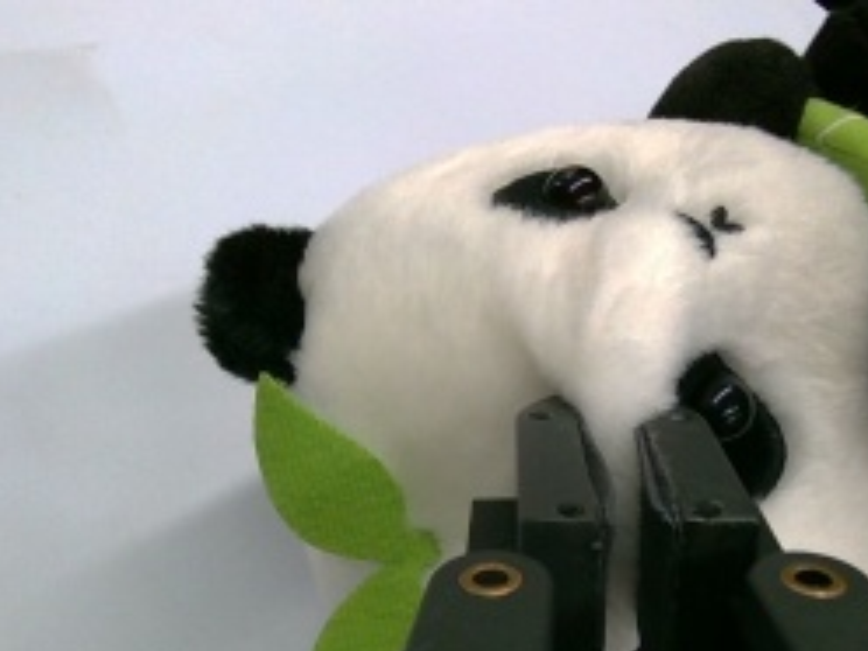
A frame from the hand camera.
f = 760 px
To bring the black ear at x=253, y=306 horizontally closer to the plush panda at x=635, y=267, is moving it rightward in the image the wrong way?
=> No.
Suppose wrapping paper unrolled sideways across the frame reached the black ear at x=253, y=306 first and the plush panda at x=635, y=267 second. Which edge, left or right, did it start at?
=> Left.
